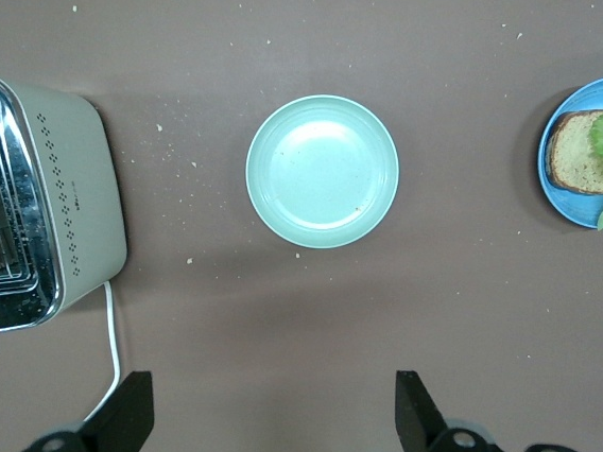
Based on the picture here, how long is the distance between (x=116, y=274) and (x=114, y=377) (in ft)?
0.552

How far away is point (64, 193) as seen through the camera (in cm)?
41.5

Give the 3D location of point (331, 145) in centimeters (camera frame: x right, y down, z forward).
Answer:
(4.0, -10.6, 54.4)

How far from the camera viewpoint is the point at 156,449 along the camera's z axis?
2.064ft

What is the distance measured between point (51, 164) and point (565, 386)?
744 mm

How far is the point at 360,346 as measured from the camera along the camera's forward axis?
0.602 m

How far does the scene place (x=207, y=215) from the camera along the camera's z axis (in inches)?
22.24

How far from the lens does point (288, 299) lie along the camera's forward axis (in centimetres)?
58.8

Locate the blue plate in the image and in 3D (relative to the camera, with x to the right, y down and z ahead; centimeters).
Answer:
(569, 207), at (36.5, -2.5, 55.5)

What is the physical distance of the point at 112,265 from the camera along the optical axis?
51.8 cm

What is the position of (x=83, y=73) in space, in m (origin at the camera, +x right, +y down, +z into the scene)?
(-0.283, -0.198, 0.529)

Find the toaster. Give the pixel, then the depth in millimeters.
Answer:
[66, 198], 416 millimeters

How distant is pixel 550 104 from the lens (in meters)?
0.544

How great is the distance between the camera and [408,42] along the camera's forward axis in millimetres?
527

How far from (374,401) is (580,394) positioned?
0.314 m

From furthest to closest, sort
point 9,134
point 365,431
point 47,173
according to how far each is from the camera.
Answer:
1. point 365,431
2. point 47,173
3. point 9,134

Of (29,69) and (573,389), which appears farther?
(573,389)

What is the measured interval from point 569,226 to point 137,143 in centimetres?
60.6

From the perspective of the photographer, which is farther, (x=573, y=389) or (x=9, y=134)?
(x=573, y=389)
